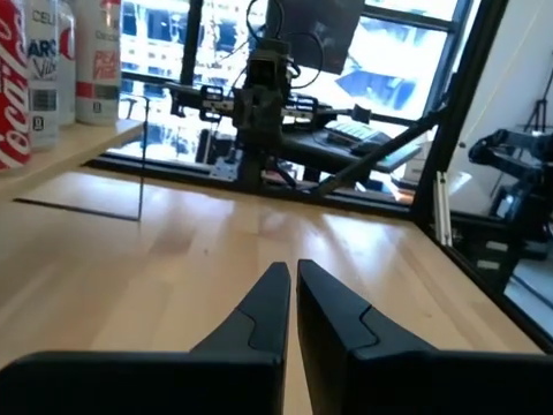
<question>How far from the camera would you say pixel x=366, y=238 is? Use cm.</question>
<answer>Looks like 66.1 cm.</answer>
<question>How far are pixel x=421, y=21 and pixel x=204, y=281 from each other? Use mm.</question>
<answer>The distance is about 3659 mm.</answer>
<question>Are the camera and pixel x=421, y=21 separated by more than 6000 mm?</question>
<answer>no</answer>
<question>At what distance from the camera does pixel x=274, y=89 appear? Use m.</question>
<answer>The depth is 0.576 m.</answer>
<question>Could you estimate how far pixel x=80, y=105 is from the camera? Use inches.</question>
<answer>Around 16.0 in.</answer>
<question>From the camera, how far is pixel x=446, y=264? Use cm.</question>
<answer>Pixel x=446, y=264 sits about 62.1 cm away.</answer>
